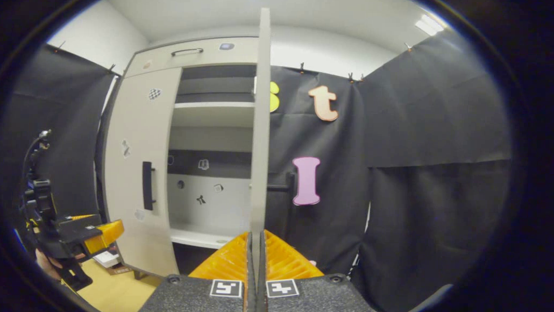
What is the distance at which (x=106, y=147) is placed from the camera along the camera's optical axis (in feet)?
0.73

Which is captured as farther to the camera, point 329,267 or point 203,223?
point 329,267

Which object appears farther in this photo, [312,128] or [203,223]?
[312,128]

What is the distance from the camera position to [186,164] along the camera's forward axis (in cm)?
43.3

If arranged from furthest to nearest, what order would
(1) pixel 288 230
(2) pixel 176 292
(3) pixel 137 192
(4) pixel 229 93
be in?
(1) pixel 288 230
(4) pixel 229 93
(3) pixel 137 192
(2) pixel 176 292

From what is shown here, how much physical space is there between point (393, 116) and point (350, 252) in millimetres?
661

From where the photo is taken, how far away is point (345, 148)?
63.7cm

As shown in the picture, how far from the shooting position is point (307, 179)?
0.61 metres

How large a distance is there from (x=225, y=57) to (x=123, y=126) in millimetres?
235

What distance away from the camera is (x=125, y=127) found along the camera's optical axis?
0.753 feet

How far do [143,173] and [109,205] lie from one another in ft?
0.48

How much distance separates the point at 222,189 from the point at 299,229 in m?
0.36

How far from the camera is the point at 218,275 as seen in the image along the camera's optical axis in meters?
0.07

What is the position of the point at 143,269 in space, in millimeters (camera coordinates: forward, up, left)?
(219, -272, 279)

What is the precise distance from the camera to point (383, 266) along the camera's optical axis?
0.51m

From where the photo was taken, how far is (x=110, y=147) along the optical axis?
224mm

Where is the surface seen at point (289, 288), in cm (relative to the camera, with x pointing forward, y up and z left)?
(5.5, -6.3, -0.9)

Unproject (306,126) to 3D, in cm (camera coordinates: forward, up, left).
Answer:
(61.9, 11.9, -10.6)

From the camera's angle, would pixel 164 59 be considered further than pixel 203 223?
No

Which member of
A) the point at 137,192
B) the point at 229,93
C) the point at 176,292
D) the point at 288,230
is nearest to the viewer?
the point at 176,292

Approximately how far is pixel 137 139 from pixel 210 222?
1.069 feet

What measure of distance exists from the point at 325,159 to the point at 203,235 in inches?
19.03

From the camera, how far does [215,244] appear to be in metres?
0.28
